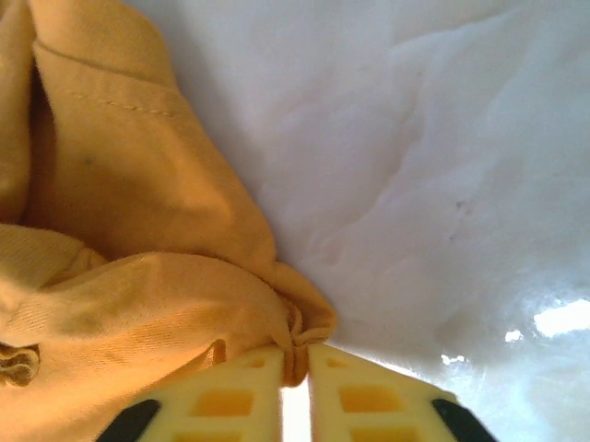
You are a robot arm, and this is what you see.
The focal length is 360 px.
### State the distance between the gripper fingertips and the orange cloth at column 142, row 272.
4.5 centimetres

